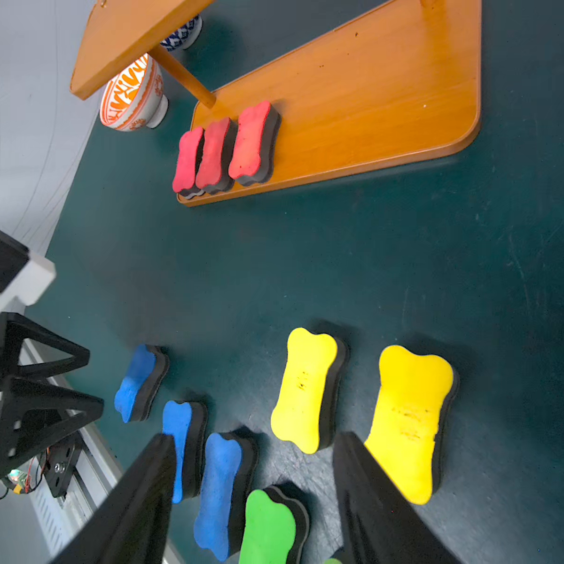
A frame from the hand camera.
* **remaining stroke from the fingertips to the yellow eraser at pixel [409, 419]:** 2.4 in
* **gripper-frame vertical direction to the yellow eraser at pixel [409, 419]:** down
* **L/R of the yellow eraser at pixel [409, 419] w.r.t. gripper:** right
